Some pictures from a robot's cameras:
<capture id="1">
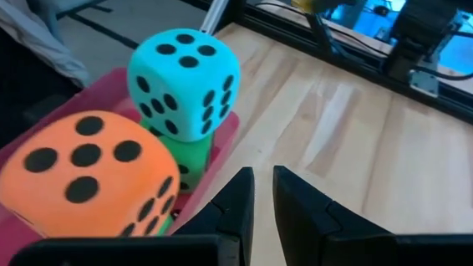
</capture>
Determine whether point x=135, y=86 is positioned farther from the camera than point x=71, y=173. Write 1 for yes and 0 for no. 1
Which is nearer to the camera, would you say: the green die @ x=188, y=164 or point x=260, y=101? the green die @ x=188, y=164
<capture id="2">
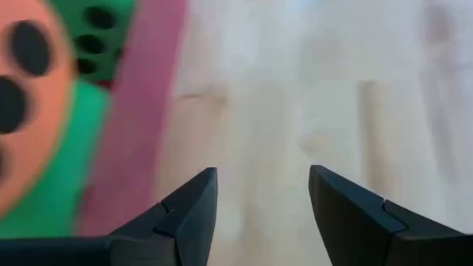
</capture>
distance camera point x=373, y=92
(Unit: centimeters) about 17.8 cm
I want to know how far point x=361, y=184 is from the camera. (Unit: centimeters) about 15.8 cm
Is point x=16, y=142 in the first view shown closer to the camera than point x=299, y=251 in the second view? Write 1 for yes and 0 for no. 0
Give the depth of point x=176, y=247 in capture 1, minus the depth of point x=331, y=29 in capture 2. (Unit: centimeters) -16.6 cm
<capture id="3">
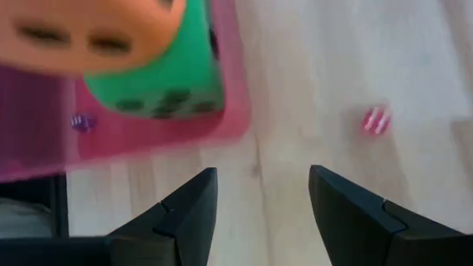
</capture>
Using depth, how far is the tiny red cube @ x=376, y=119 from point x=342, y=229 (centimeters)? about 11.4 cm
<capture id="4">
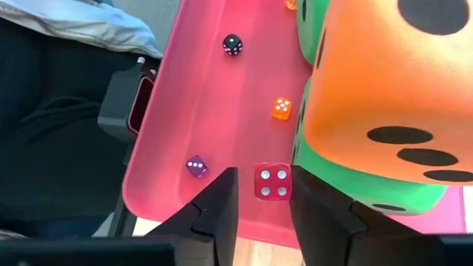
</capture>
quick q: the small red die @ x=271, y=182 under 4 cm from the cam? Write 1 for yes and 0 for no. 0
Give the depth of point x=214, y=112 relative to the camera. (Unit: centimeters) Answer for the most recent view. about 23.9 cm
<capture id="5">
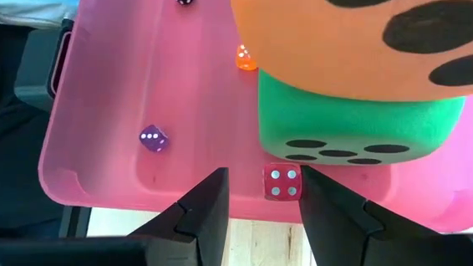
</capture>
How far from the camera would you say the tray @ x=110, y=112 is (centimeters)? about 17.6 cm
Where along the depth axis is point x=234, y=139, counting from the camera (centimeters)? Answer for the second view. about 18.0 cm
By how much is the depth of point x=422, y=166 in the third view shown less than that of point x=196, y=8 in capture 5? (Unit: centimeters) 5.4 cm
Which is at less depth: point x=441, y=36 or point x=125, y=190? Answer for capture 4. point x=441, y=36
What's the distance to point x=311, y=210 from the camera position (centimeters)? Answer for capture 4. about 7.9 cm
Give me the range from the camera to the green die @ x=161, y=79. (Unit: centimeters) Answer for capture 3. about 13.7 cm
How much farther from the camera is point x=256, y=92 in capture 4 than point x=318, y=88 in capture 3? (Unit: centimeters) 5.6 cm
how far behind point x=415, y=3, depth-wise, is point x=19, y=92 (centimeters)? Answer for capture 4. about 35.0 cm
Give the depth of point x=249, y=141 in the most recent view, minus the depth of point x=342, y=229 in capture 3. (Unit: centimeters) 10.0 cm
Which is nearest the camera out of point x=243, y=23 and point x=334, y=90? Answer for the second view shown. point x=334, y=90
